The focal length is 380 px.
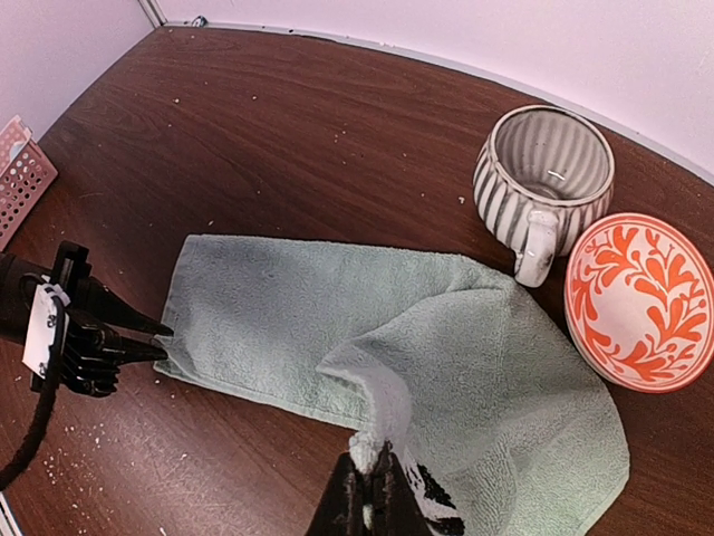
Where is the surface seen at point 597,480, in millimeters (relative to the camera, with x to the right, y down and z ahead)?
(151, 138, 184)

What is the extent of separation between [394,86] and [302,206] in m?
0.17

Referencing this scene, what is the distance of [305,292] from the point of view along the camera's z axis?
28.4cm

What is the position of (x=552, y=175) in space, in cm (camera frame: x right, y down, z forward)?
(14.3, -6.8, 25.5)

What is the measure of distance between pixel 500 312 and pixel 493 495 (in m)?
0.12

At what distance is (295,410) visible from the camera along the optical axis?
0.798 ft

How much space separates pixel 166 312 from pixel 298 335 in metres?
0.12

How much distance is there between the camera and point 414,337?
0.25 meters

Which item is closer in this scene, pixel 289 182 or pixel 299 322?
pixel 299 322

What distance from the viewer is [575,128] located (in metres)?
0.22

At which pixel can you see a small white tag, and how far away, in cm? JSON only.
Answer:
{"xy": [44, 321], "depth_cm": 14.4}

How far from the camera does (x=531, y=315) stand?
0.771 feet

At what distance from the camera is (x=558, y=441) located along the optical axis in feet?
0.66

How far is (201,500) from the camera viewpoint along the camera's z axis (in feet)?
0.73

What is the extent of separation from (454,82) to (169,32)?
61.0 cm

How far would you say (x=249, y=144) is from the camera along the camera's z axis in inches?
14.67

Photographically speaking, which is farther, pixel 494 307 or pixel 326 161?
pixel 326 161
